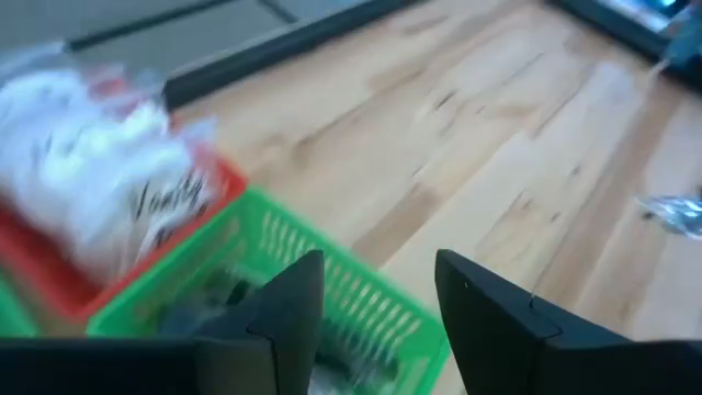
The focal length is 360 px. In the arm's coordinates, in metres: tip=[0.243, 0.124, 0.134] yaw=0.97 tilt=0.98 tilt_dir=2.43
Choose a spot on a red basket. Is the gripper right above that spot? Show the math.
Red basket: at (33, 257)
Going straight down, the gripper lands at: (337, 353)
Offset right in the image: about -0.163 m
Offset up in the image: about 0.034 m
Image right, in the arm's axes = (cos(yaw), sin(yaw)) = (cos(0.97), sin(0.97)) = (0.565, 0.825)
Image up, in the arm's axes = (-sin(yaw), cos(yaw)) = (-0.825, 0.565)
Move = offset right * image right + offset up * image up = -0.163 * (0.565, 0.825) + 0.034 * (-0.825, 0.565) = (-0.120, -0.115) m
Target = tip + move = (0.243, 0.124) + (-0.120, -0.115) = (0.123, 0.009) m
Length of the move = sqrt((-0.120)^2 + (-0.115)^2) = 0.166 m
Lined up (within 0.02 m)? 0.166 >= 0.02, so no
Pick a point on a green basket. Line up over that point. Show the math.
Green basket: at (267, 237)
Going straight down, the gripper lands at: (337, 353)
Offset right in the image: about -0.050 m
Offset up in the image: about 0.071 m
Image right, in the arm's axes = (cos(yaw), sin(yaw)) = (cos(0.97), sin(0.97)) = (0.565, 0.825)
Image up, in the arm's axes = (-sin(yaw), cos(yaw)) = (-0.825, 0.565)
Move = offset right * image right + offset up * image up = -0.050 * (0.565, 0.825) + 0.071 * (-0.825, 0.565) = (-0.087, -0.001) m
Target = tip + move = (0.243, 0.124) + (-0.087, -0.001) = (0.156, 0.123) m
Length of the move = sqrt((-0.087)^2 + (-0.001)^2) = 0.087 m
Lined up before moving (within 0.02 m)? 0.087 >= 0.02, so no
